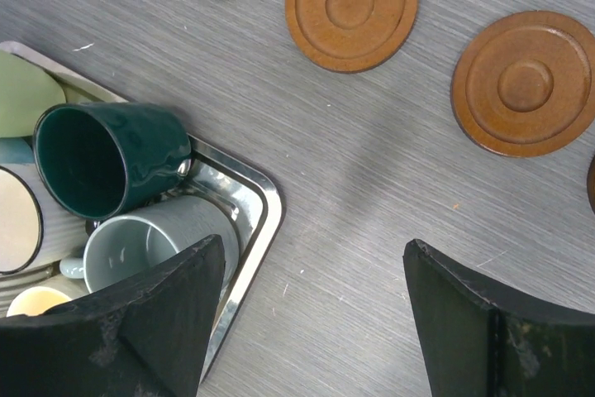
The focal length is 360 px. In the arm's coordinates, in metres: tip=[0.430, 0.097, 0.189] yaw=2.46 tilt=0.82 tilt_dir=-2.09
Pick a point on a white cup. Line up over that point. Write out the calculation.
White cup: pixel (29, 233)
Where the gripper would land: (348, 209)
Offset right in the picture ≈ -0.238 m
Offset up in the picture ≈ -0.014 m
Picture right, in the arm's axes = (cos(yaw), sin(yaw)) = (cos(2.46), sin(2.46)) = (-0.777, 0.630)
Picture up, in the arm's axes = (-sin(yaw), cos(yaw)) = (-0.630, -0.777)
Move = offset right × picture right + offset up × picture up = -0.238 × (-0.777, 0.630) + (-0.014) × (-0.630, -0.777) = (0.194, -0.139) m
New position = tip + move = (0.430, 0.097) + (0.194, -0.139) = (0.624, -0.042) m
Distance to move = √(0.194² + (-0.139)²) = 0.239 m
Lined up before moving (within 0.02 m)? 0.239 ≥ 0.02, so no
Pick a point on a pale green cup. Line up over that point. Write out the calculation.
Pale green cup: pixel (16, 90)
Where the gripper would land: (348, 209)
Offset right in the picture ≈ -0.282 m
Offset up in the picture ≈ 0.103 m
Picture right, in the arm's axes = (cos(yaw), sin(yaw)) = (cos(2.46), sin(2.46)) = (-0.777, 0.630)
Picture up, in the arm's axes = (-sin(yaw), cos(yaw)) = (-0.630, -0.777)
Move = offset right × picture right + offset up × picture up = -0.282 × (-0.777, 0.630) + 0.103 × (-0.630, -0.777) = (0.154, -0.258) m
New position = tip + move = (0.430, 0.097) + (0.154, -0.258) = (0.584, -0.161) m
Distance to move = √(0.154² + (-0.258)²) = 0.300 m
Lined up before moving (within 0.02 m)? 0.300 ≥ 0.02, so no
